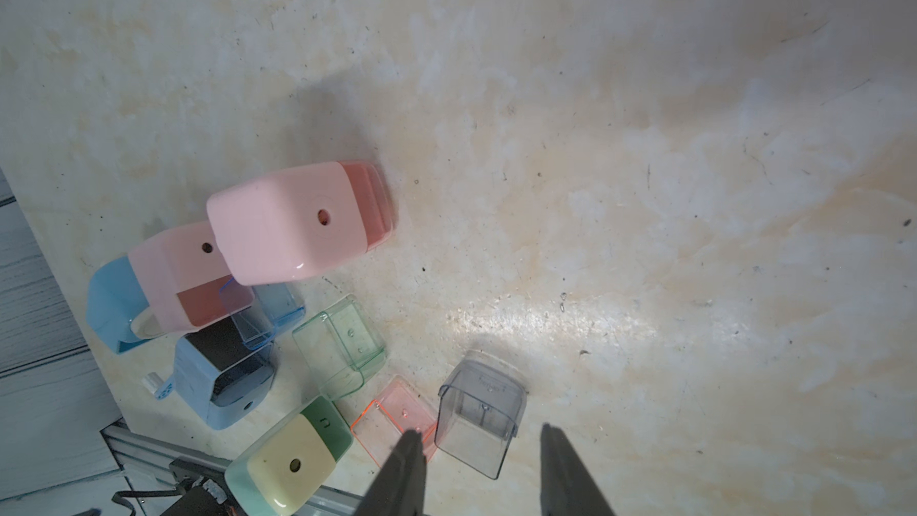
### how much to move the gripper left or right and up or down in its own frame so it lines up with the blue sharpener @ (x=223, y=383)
23.6cm left; 15.5cm down

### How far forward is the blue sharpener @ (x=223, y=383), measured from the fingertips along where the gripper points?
15.8cm

